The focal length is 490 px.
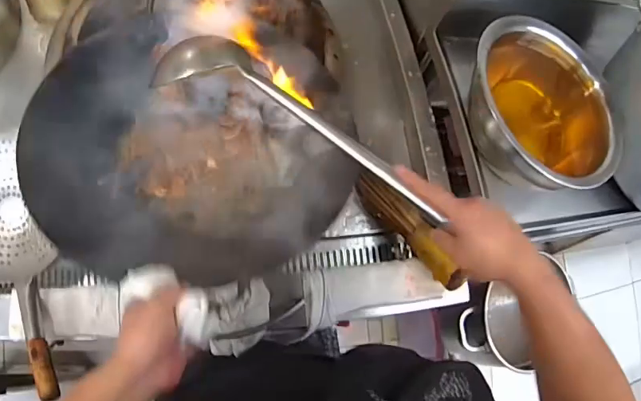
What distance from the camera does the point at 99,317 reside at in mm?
669

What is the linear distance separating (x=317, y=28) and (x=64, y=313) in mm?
643

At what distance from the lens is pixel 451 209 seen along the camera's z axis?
505 mm

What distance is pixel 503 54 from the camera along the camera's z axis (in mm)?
733

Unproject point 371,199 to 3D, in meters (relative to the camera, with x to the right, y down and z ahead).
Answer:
(0.089, -0.001, 0.845)

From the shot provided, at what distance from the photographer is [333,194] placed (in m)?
0.590

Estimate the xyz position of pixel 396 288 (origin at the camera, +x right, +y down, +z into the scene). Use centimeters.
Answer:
(12.7, 14.0, 77.7)

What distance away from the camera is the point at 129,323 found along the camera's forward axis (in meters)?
0.416

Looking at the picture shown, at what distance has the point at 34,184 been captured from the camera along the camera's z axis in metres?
0.525

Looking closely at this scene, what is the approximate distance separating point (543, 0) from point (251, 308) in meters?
0.801

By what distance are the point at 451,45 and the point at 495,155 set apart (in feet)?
0.839

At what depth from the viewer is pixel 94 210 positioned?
0.572m

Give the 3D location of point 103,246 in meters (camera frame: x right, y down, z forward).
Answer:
(-0.249, 0.055, 0.525)

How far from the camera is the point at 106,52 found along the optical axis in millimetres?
652

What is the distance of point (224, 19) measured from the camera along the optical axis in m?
0.678
